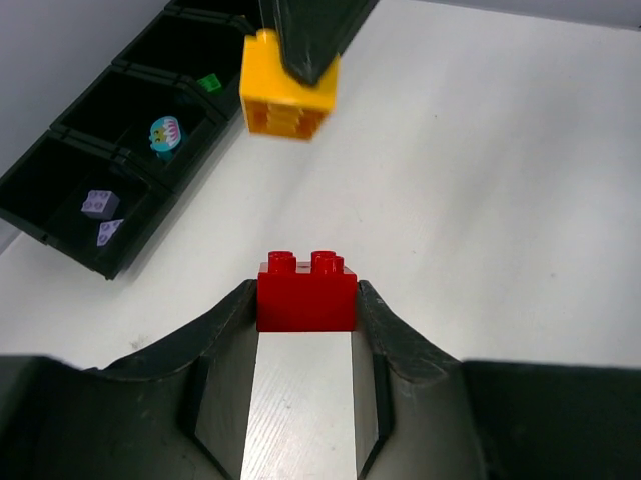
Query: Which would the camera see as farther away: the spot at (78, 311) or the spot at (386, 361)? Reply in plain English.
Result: Of the spot at (78, 311) and the spot at (386, 361), the one farther from the camera is the spot at (78, 311).
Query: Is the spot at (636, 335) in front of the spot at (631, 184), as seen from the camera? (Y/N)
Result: Y
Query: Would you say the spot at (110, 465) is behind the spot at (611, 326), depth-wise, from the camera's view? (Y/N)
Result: N
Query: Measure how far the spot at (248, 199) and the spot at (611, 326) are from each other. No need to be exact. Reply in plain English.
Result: In the real scene, the spot at (248, 199) and the spot at (611, 326) are separated by 388 mm, point to point.
